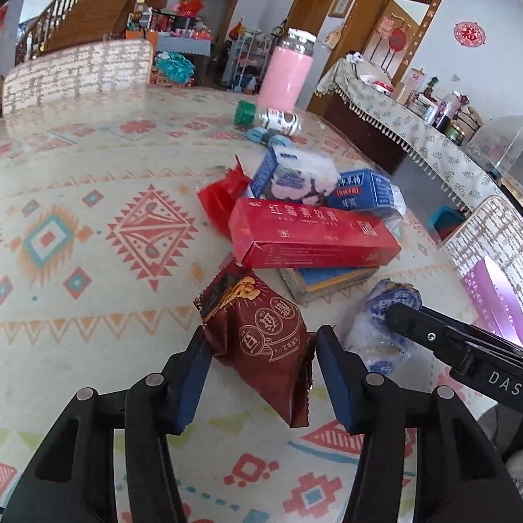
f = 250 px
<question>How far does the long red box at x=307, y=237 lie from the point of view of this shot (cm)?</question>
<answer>15.1 cm</answer>
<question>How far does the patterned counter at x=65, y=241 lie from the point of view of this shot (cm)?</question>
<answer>14.6 cm</answer>
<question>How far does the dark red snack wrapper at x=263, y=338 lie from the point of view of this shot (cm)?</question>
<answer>10.0 cm</answer>
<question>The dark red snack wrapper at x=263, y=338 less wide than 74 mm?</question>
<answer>Yes</answer>
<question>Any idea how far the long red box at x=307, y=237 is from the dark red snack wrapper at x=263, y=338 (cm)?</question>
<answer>7.4 cm</answer>
